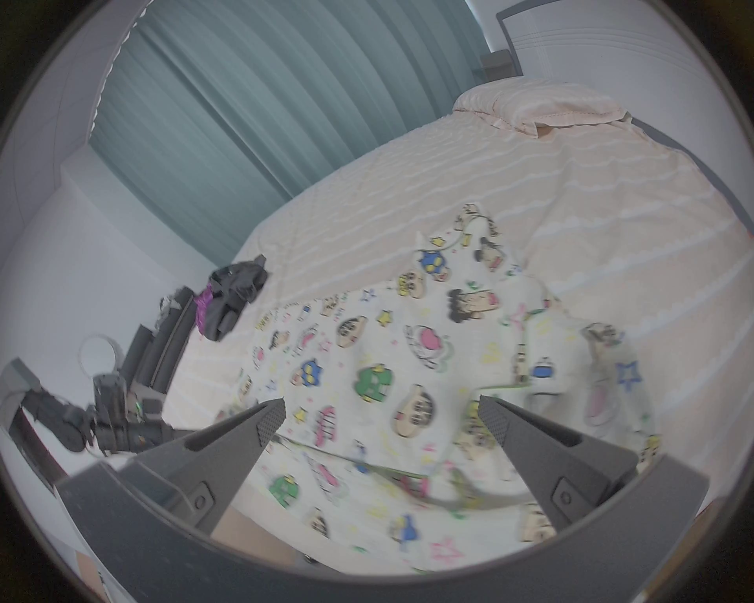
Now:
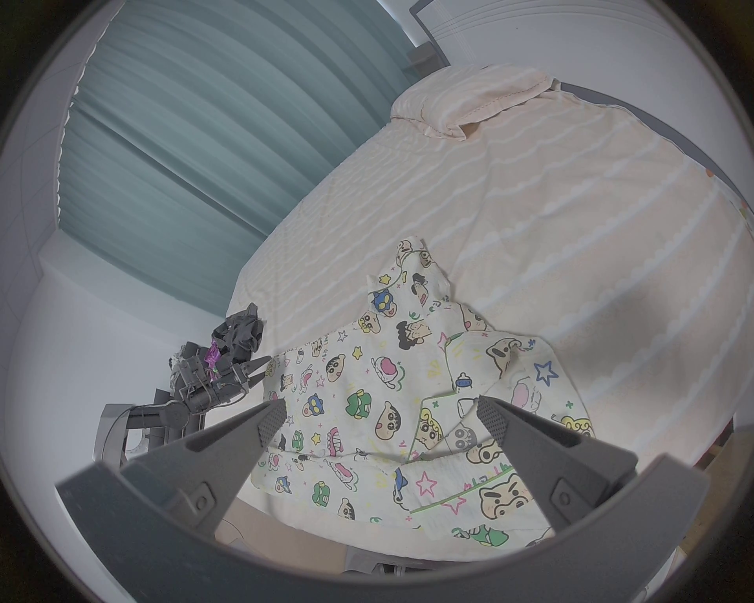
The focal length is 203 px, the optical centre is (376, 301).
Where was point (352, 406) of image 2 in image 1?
[363, 384]
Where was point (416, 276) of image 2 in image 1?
[484, 240]
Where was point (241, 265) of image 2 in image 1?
[260, 222]
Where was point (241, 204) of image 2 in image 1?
[277, 159]
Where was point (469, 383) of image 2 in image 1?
[550, 373]
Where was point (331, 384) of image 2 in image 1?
[340, 349]
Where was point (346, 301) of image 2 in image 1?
[379, 260]
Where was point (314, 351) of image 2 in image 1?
[325, 309]
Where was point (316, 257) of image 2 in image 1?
[349, 215]
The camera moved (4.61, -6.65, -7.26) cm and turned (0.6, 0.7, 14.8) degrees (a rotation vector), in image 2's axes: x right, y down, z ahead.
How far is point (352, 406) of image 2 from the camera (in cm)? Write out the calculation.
Same point in image 1: (363, 384)
Lens distortion: too large to triangulate
Depth: about 30.1 cm
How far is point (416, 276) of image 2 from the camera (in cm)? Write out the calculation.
Same point in image 1: (484, 240)
Lens distortion: too large to triangulate
Depth: about 30.5 cm
